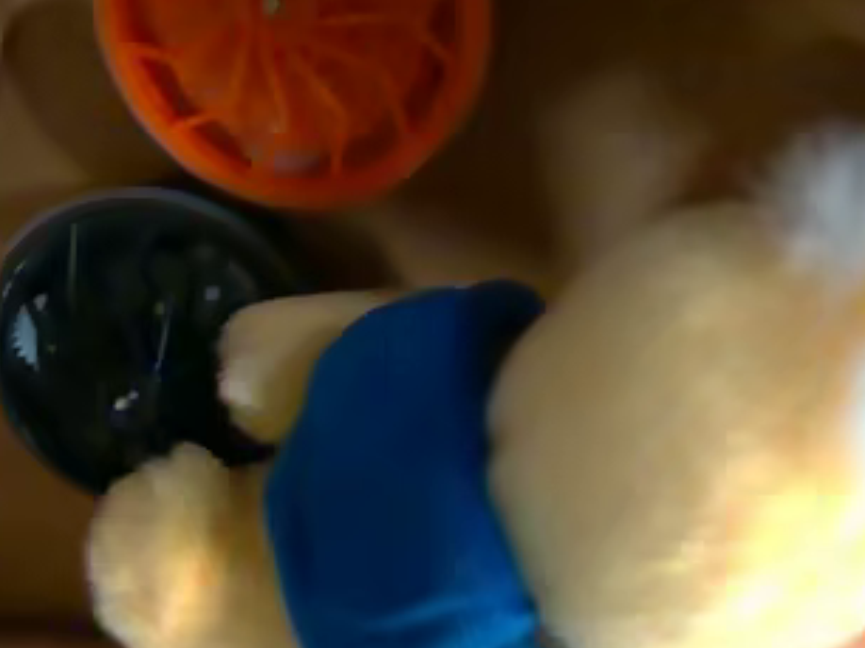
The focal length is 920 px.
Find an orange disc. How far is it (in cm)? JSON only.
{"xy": [295, 55], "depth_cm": 12.3}
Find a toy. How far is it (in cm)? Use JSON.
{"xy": [685, 516], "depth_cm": 8.1}
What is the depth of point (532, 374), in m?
0.090
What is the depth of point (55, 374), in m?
0.139
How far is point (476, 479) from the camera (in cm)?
9.3
